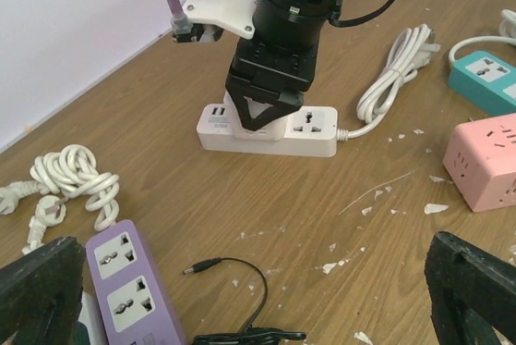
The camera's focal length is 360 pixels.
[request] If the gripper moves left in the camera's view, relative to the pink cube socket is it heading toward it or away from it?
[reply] away from it
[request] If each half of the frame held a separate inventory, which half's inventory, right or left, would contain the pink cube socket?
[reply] right
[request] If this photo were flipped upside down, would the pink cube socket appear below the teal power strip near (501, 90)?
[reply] no
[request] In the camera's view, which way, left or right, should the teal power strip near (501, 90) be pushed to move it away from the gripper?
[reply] right
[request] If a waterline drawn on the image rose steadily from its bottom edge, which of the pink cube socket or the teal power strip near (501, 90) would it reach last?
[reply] the teal power strip
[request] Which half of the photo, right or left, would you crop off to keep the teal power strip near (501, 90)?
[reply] left
